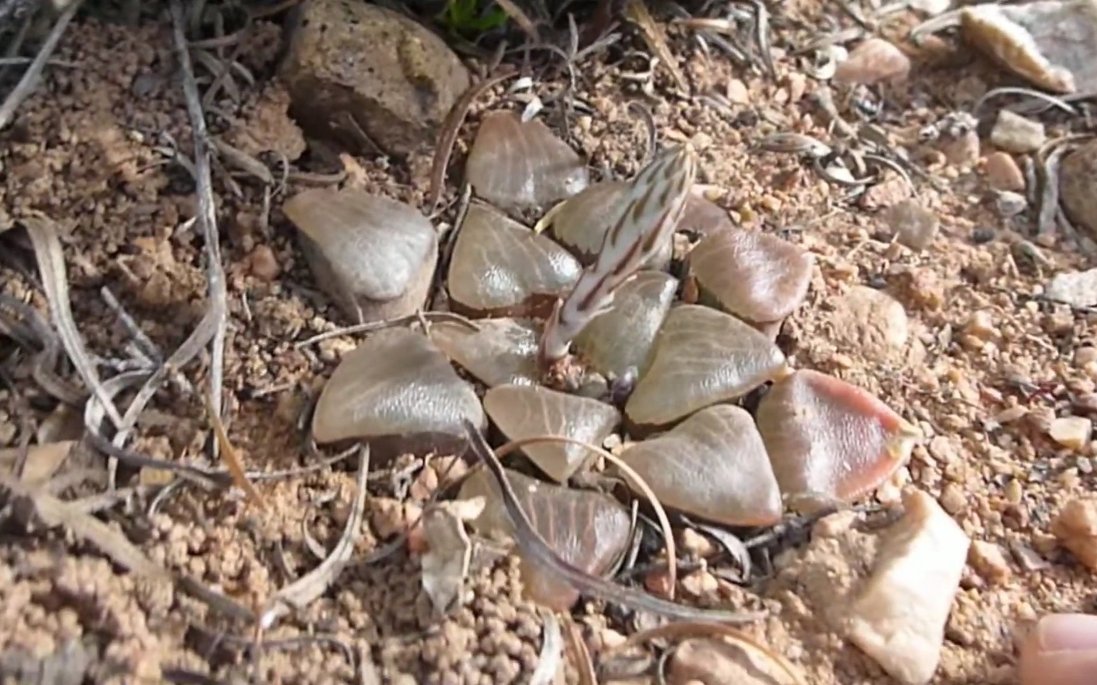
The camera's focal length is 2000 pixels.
The spot at (776, 46) to the pale quartz fragment at (910, 592), how far?
Options: 18 cm | 6 cm | 3 cm | 10 cm
10 cm

Find the real distance, not the image one, between the spot at (1019, 57) and the dried grass blade at (571, 572).
Options: 6 cm | 3 cm | 1 cm | 12 cm
12 cm

Find the depth of the dry twig at (64, 307).
Options: 13 cm | 22 cm | 38 cm | 7 cm
22 cm

In this picture, how far from the camera is the small pebble at (873, 64)?
Options: 29 cm | 62 cm
29 cm

Say how far the thick triangular leaf at (558, 526) is from the small pebble at (873, 64).
Options: 11 cm | 3 cm | 6 cm
11 cm

Tell me which of the dried grass blade at (571, 572) and the spot at (776, 46) is more distant from the lens.
Options: the dried grass blade at (571, 572) | the spot at (776, 46)
the spot at (776, 46)

Compared with the pale quartz fragment at (910, 592), is the spot at (1019, 57) closer to the camera?
Options: No | Yes
No

